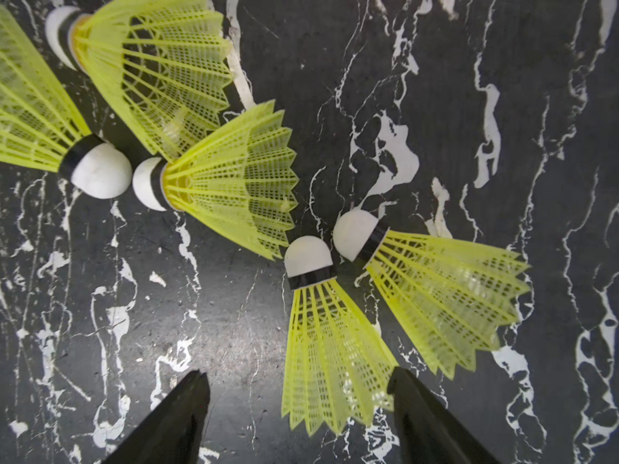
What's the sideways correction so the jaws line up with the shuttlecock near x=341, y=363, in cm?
Right: 1.7 centimetres
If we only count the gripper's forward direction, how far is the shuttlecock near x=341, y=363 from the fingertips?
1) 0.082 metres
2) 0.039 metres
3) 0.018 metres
3
